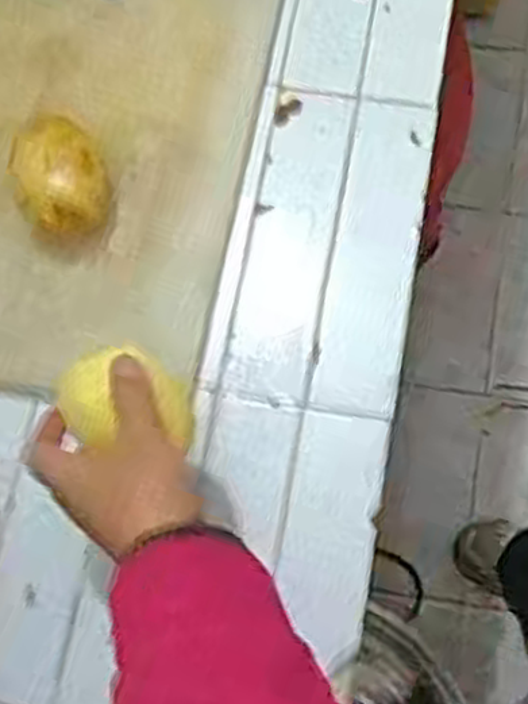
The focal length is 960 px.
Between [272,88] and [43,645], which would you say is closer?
[43,645]

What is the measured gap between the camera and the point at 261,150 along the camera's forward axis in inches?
27.81

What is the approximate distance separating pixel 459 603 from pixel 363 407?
2.426 ft

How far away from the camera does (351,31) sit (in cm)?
72.6

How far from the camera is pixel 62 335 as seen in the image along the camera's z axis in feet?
2.214

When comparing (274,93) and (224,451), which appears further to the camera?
(274,93)

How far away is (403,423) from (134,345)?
755mm

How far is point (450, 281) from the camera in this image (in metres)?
1.435

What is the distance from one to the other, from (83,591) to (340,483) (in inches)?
7.05

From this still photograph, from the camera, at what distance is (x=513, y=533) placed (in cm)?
130.1

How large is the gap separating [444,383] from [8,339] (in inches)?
33.21

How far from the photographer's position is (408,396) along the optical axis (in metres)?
1.381

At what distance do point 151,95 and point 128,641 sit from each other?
1.375 ft

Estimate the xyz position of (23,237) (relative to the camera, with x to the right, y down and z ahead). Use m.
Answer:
(-0.165, -0.080, 0.683)

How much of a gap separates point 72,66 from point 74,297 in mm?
178

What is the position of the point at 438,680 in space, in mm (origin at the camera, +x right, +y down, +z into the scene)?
(163, 305, 893)

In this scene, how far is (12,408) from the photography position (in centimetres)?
67.2

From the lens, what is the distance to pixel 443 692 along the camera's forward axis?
88.5 cm

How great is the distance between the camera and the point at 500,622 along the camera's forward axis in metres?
1.288

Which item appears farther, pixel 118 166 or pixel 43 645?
pixel 118 166

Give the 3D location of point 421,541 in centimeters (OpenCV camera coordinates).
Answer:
(21.7, 25.7, 130.5)
